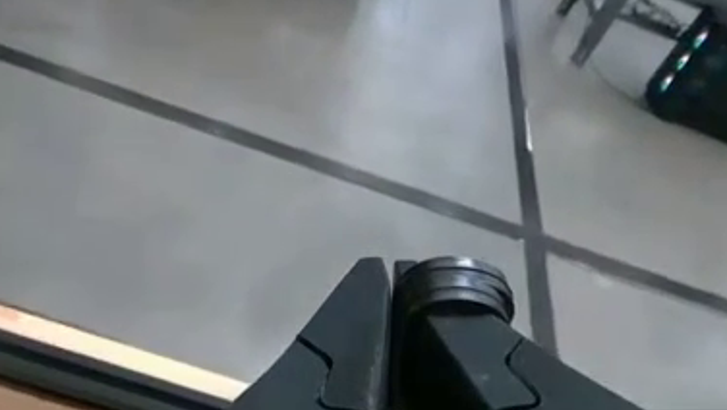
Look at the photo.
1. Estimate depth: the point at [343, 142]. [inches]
79.2 in
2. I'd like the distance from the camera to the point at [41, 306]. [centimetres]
126.8 cm
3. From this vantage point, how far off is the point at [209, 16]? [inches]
90.0 in
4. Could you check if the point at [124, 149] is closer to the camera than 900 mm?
No
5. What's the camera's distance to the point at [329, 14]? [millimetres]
2626 mm
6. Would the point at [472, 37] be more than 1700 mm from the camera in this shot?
Yes
